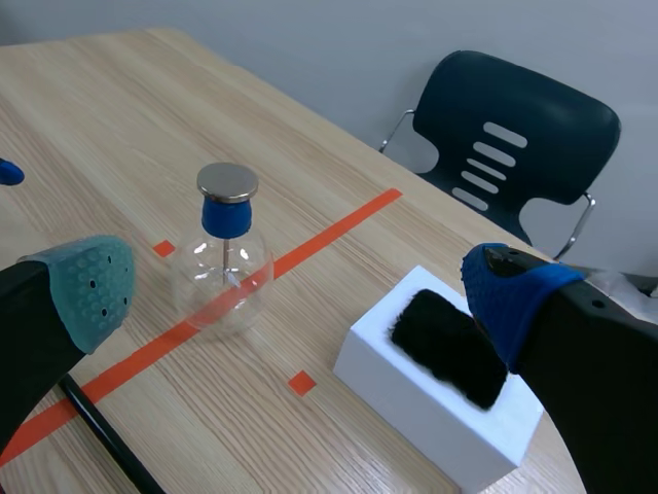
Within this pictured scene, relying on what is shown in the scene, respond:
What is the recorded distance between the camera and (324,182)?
58.8 centimetres

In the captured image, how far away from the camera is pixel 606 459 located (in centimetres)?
7.1

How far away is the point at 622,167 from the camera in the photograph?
1.256 meters

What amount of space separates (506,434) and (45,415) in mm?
352

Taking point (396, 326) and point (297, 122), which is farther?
point (297, 122)

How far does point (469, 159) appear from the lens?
1047 mm

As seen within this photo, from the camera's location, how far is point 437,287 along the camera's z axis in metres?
0.377

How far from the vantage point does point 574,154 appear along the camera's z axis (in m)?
0.876

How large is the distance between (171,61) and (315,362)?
2.160 feet

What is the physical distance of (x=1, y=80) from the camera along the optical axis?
59.9 centimetres

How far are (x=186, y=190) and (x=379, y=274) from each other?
269 mm

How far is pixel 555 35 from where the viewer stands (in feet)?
3.406

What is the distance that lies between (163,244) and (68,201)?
0.429ft

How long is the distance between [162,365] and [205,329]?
4.7 cm

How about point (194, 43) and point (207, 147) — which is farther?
point (194, 43)

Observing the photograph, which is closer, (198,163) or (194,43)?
(198,163)

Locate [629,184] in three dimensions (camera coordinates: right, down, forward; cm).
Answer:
(95.7, -19.5, 129.2)

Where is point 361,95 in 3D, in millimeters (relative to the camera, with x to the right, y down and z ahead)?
(80, -464, 1247)

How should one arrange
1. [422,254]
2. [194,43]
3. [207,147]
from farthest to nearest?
[194,43]
[207,147]
[422,254]

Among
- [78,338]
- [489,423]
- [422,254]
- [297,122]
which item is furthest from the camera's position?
[297,122]

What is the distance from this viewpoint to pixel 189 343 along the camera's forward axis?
0.376m

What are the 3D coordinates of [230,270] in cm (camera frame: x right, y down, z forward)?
(-8.8, 2.1, 33.8)

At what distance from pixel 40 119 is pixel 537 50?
114.1cm
